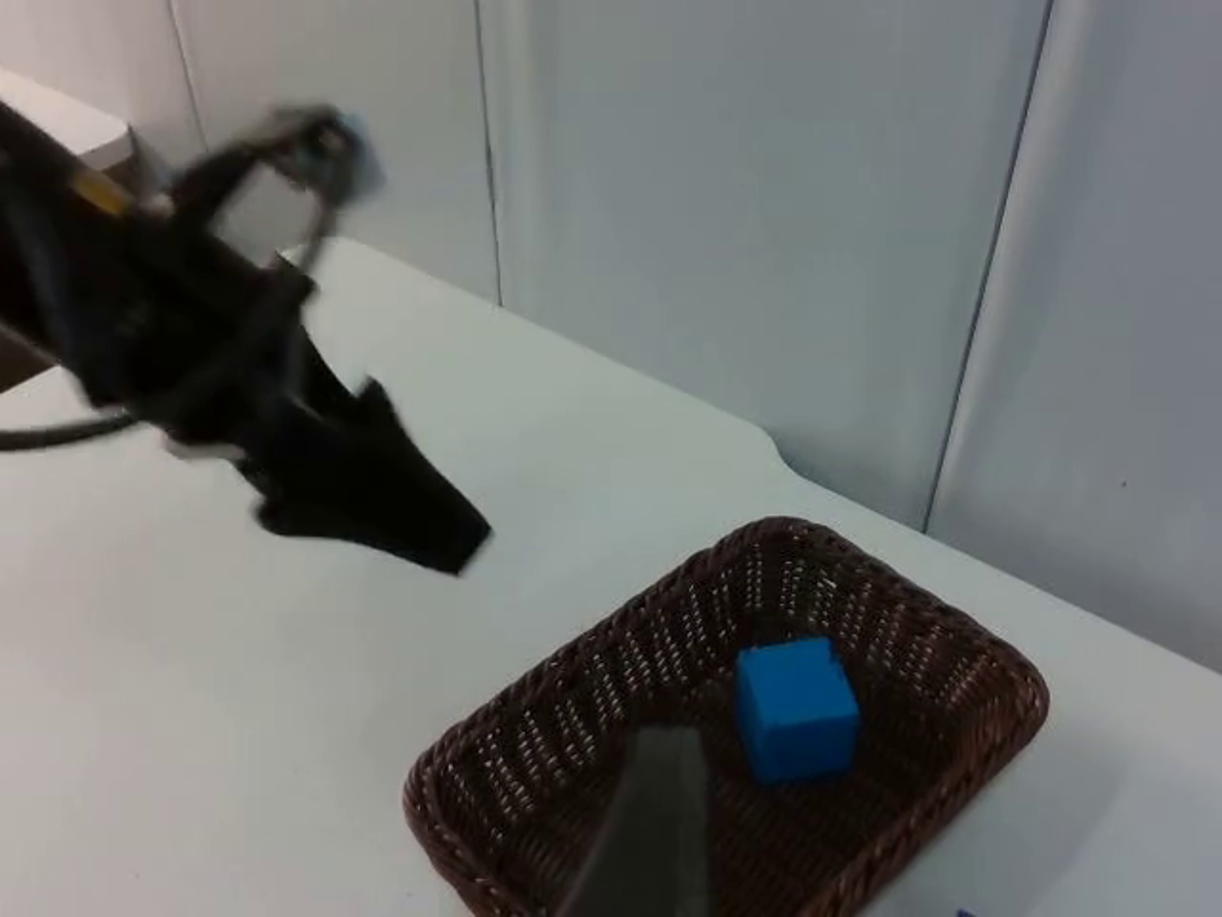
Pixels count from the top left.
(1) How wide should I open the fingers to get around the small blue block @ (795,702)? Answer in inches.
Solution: roughly 2.5 in
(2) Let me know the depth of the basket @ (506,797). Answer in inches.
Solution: The camera is 23.3 in from the basket @ (506,797).
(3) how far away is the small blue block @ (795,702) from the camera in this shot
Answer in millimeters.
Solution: 584 mm, roughly.
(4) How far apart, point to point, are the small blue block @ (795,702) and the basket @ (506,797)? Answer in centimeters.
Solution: The distance is about 15.3 cm.
